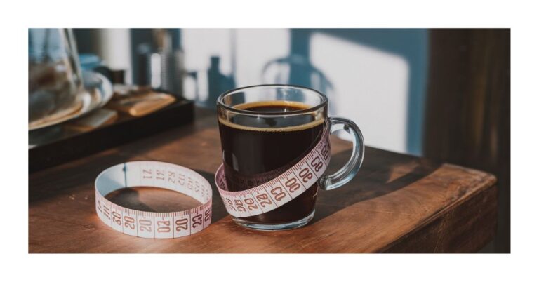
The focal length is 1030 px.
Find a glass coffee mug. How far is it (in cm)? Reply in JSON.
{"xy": [278, 145], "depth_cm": 80.5}
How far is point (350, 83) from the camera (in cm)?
139.0
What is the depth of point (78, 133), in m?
0.986
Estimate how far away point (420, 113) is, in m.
1.380
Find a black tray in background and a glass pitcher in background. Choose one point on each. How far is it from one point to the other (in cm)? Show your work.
Black tray in background: pixel (109, 136), depth ≈ 101.8 cm
Glass pitcher in background: pixel (52, 75), depth ≈ 103.5 cm
Difference in the image plane ≈ 8.5 cm
Depth difference = 103.5 - 101.8 = 1.7 cm
Total distance = sqrt(difference in the image plane^2 + depth difference^2) = sqrt(8.5^2 + 1.7^2) = 8.7 cm
